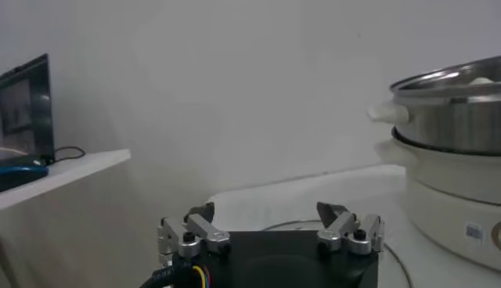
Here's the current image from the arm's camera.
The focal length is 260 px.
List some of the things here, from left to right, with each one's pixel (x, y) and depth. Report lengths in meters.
white wall shelf: [61, 174]; 0.401 m
metal steamer pot: [447, 122]; 0.281 m
white electric cooker: [454, 199]; 0.304 m

